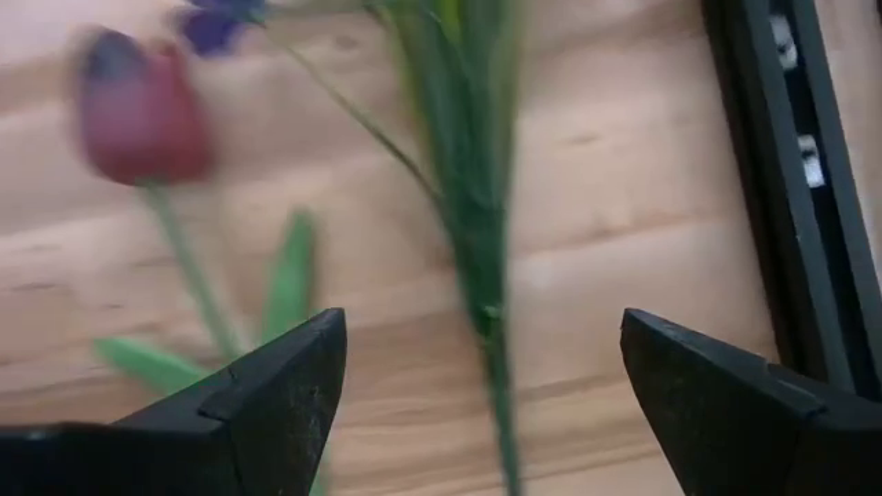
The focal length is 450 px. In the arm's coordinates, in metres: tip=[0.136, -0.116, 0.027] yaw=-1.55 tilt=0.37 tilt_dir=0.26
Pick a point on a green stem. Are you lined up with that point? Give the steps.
Green stem: at (476, 277)
Where the gripper would land: (492, 306)
Error right in the picture ~ -0.005 m
Error up in the picture ~ 0.009 m
Picture right, in the arm's axes = (cos(yaw), sin(yaw)) = (cos(-1.55), sin(-1.55)) = (0.021, -1.000)
Picture up, in the arm's axes = (-sin(yaw), cos(yaw)) = (1.000, 0.021)
Move = error right * picture right + error up * picture up = -0.005 * (0.021, -1.000) + 0.009 * (1.000, 0.021) = (0.009, 0.005) m
Target = tip + move = (0.136, -0.116) + (0.009, 0.005) = (0.145, -0.111) m
Length of the move = sqrt(0.009**2 + 0.005**2) = 0.010 m
Lined up (within 0.02 m)? 0.010 < 0.02, so yes
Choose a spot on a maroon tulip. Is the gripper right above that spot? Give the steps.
Maroon tulip: at (139, 116)
Where the gripper would land: (492, 306)
Error right in the picture ~ -0.107 m
Error up in the picture ~ 0.058 m
Picture right, in the arm's axes = (cos(yaw), sin(yaw)) = (cos(-1.55), sin(-1.55)) = (0.021, -1.000)
Picture up, in the arm's axes = (-sin(yaw), cos(yaw)) = (1.000, 0.021)
Move = error right * picture right + error up * picture up = -0.107 * (0.021, -1.000) + 0.058 * (1.000, 0.021) = (0.056, 0.108) m
Target = tip + move = (0.136, -0.116) + (0.056, 0.108) = (0.192, -0.008) m
Length of the move = sqrt(0.056**2 + 0.108**2) = 0.122 m
Lined up (within 0.02 m)? 0.122 >= 0.02, so no
